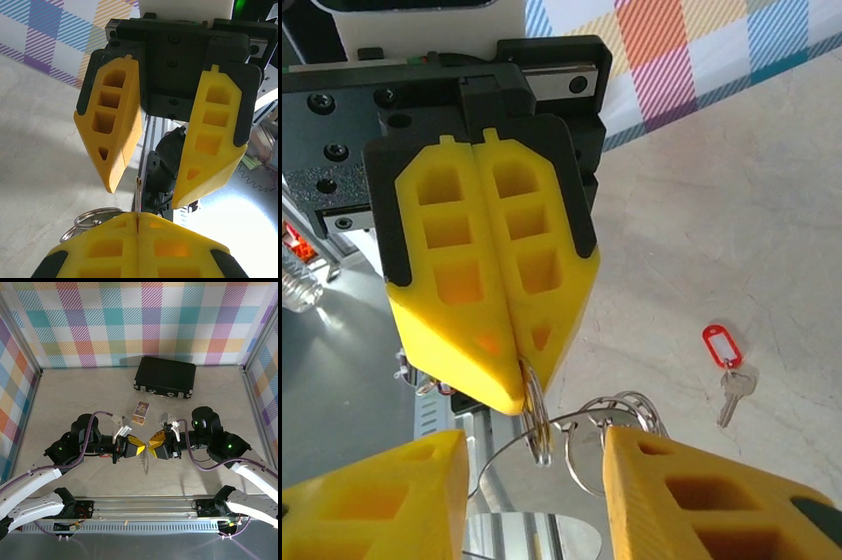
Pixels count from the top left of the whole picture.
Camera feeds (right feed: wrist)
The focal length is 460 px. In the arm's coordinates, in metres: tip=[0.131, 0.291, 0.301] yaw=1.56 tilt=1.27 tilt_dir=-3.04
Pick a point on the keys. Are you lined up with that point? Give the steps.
Keys: pixel (724, 364)
Going straight down, the gripper lands at: (545, 467)
Error right in the picture: about 0.074 m
Error up in the picture: about 0.191 m
Picture right, in the arm's axes = (cos(yaw), sin(yaw)) = (cos(1.56), sin(1.56)) = (0.011, 1.000)
Picture up, in the arm's axes = (-sin(yaw), cos(yaw)) = (-1.000, 0.011)
Move = error right * picture right + error up * picture up = 0.074 * (0.011, 1.000) + 0.191 * (-1.000, 0.011) = (-0.190, 0.076) m
New position = tip + move = (0.131, 0.291) + (-0.190, 0.076) = (-0.059, 0.367) m
Length of the move = sqrt((-0.190)^2 + 0.076^2) = 0.205 m
Lined up (within 0.02 m)? 0.205 >= 0.02, so no
